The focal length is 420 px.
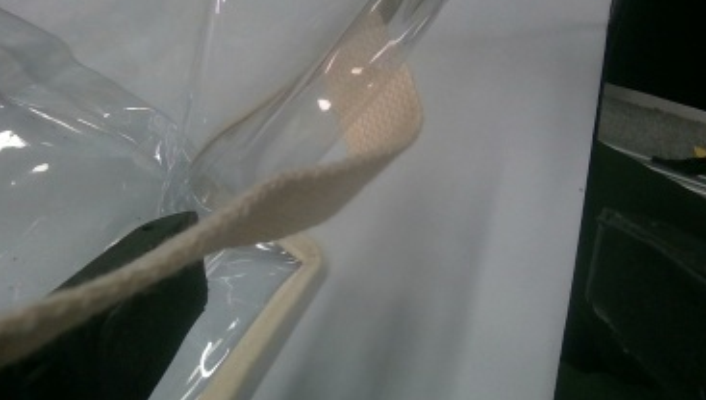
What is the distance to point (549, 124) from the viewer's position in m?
0.27

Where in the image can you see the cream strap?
(264, 204)

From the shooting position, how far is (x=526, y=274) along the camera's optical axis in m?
0.19

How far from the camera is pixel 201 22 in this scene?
1.011 feet

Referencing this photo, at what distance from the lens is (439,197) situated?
0.718 ft

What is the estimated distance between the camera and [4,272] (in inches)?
6.66

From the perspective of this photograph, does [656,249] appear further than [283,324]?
No

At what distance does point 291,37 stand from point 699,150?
1.48 metres

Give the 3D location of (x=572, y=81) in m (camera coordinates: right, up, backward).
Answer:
(0.159, 0.086, -0.301)

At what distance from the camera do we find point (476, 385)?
0.16 m

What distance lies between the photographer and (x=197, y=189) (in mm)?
207

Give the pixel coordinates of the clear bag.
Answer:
(50, 183)

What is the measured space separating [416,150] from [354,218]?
0.06 m

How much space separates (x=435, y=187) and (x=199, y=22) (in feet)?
0.72

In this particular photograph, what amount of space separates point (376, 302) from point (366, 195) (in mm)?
60

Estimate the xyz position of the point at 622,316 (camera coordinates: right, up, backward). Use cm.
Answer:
(5.3, -2.3, -8.1)

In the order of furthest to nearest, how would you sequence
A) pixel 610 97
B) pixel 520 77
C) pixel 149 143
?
pixel 610 97
pixel 520 77
pixel 149 143

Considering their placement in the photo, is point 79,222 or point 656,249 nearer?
point 656,249

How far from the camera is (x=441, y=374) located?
16.1cm
